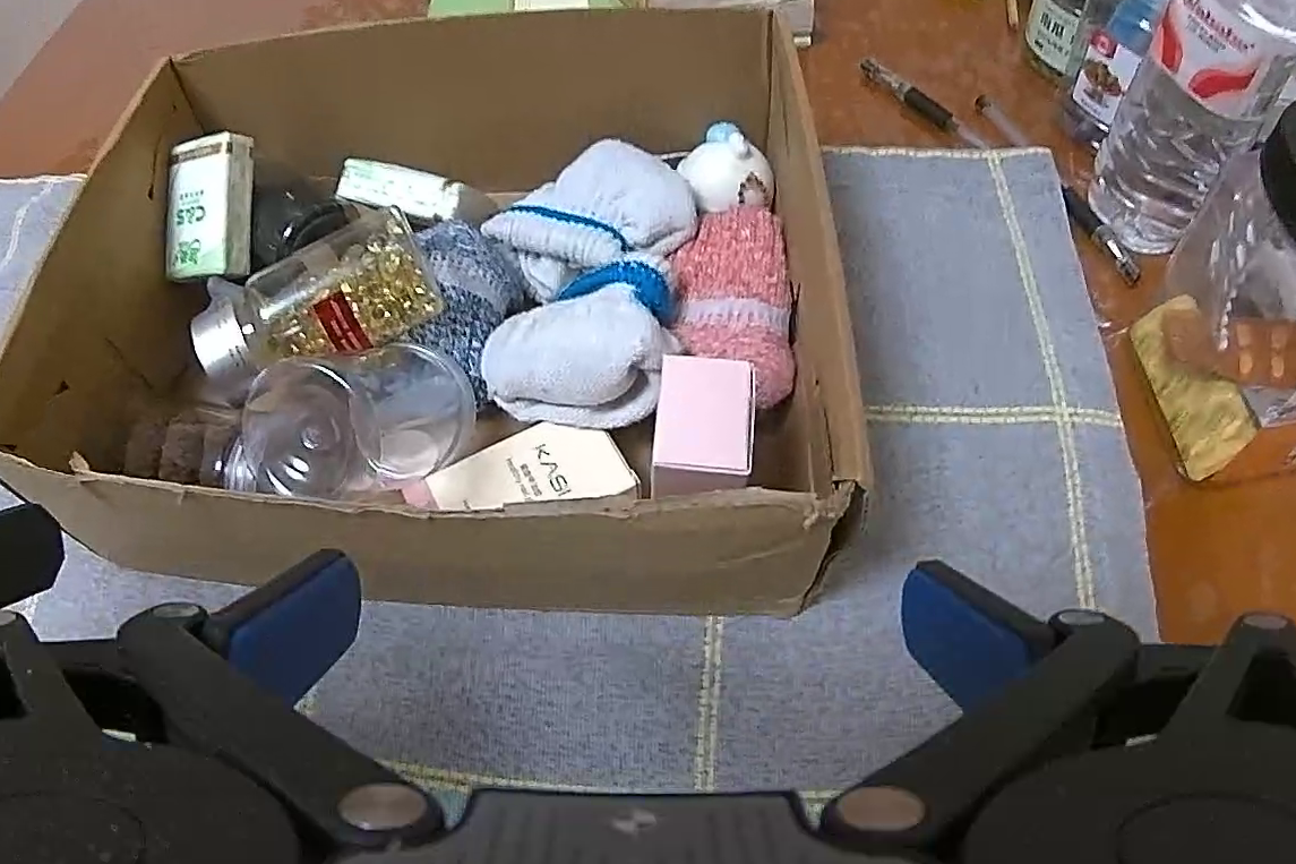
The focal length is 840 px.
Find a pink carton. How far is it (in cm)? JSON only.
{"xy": [697, 447], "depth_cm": 24.3}
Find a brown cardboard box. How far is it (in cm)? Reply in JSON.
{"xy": [483, 100], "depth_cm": 36.5}
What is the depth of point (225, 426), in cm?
30.4
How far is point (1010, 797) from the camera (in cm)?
5.5
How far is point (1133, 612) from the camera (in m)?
0.279
